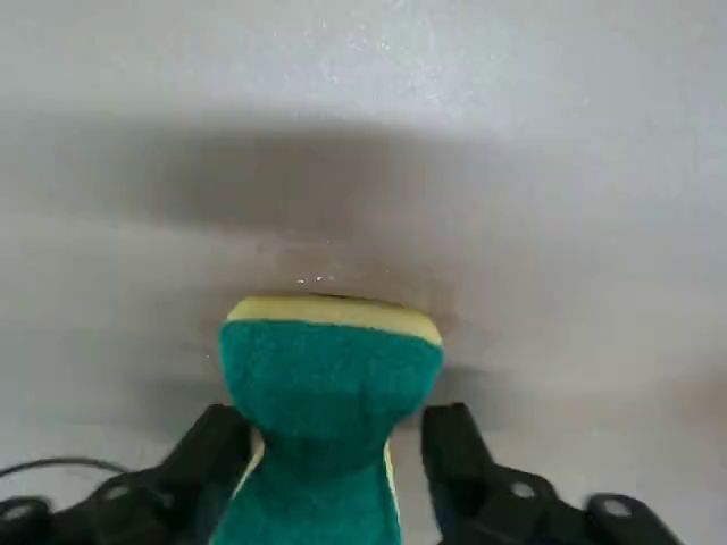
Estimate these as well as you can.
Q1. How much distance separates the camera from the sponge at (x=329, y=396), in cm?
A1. approximately 12.7cm

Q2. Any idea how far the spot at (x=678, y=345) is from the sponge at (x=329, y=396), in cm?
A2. approximately 14.0cm

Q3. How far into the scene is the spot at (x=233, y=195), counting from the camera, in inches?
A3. approximately 5.7in

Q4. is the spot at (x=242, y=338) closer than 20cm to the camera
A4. yes

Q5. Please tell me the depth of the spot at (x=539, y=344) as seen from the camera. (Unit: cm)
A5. approximately 16.8cm

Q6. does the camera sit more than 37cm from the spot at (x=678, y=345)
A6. no

